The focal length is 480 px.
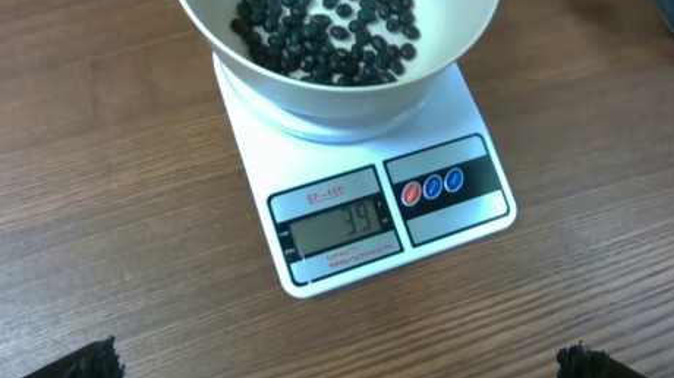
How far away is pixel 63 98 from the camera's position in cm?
31.2

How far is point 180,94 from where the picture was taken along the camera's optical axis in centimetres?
31.9

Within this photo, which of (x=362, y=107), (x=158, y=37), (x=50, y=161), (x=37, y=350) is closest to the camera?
(x=362, y=107)

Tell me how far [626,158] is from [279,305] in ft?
0.853

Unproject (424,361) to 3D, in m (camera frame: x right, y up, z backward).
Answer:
(0.052, -0.102, -0.276)

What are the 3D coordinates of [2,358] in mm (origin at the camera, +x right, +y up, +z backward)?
(-183, -93, -261)

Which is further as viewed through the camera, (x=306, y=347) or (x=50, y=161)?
(x=50, y=161)

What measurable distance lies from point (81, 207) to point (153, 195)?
0.138 ft

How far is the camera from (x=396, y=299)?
11.26 inches

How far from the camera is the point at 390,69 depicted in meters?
0.281

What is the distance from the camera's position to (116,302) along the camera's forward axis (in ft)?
0.900

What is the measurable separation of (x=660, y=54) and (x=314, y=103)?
11.68 inches

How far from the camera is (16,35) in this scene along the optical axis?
32.4 cm

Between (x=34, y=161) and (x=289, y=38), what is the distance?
17.4cm

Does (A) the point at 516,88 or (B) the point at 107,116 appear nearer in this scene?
(B) the point at 107,116

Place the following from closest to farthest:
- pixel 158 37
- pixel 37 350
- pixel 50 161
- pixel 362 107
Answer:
pixel 362 107, pixel 37 350, pixel 50 161, pixel 158 37

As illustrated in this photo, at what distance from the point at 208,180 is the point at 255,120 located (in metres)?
0.049

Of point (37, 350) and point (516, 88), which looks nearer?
point (37, 350)

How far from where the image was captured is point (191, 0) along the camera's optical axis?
0.778ft

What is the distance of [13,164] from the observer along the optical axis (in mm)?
296

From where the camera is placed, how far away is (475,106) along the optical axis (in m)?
0.306

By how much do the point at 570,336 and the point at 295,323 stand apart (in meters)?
0.170

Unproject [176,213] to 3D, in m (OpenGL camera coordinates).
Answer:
(-0.098, -0.015, -0.294)
